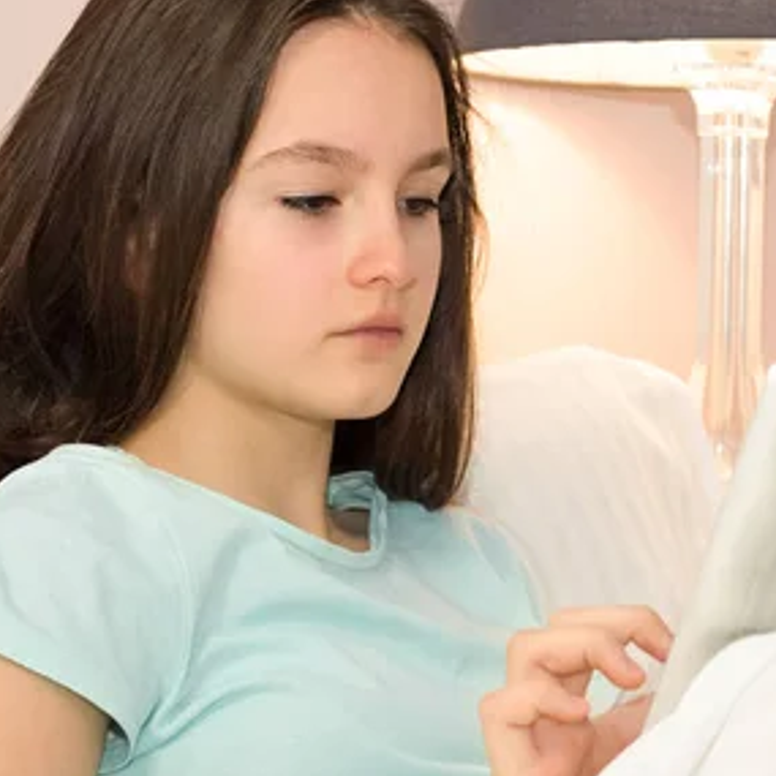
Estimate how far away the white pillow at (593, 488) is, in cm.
151.6
